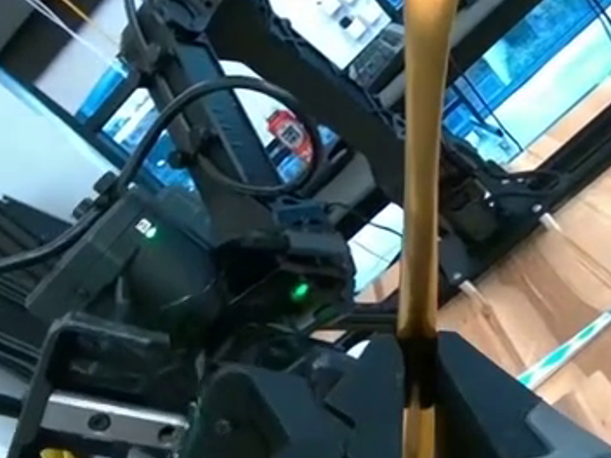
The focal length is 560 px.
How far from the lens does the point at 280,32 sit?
0.46 metres

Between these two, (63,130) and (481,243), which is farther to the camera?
(63,130)

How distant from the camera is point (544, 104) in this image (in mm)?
3003

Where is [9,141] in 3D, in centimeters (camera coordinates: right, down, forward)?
(-154.3, -45.4, 314.6)

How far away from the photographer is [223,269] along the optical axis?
27.1 centimetres

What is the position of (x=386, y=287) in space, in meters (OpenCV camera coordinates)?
(0.108, 0.077, 0.737)

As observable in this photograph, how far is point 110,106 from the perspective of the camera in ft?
10.65

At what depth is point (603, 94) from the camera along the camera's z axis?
2.179ft

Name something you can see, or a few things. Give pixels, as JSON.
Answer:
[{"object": "thin brown stick", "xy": [424, 157]}]

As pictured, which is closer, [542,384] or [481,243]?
[542,384]

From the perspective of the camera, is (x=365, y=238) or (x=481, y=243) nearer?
(x=481, y=243)

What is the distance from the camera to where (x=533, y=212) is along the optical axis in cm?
56.0

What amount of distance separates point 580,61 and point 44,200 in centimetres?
305.3

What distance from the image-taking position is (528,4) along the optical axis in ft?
2.84

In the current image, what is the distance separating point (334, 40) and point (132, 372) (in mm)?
3111

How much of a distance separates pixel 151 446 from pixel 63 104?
10.998ft

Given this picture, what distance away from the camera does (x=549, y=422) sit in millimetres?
66

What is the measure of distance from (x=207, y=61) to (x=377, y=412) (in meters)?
0.35
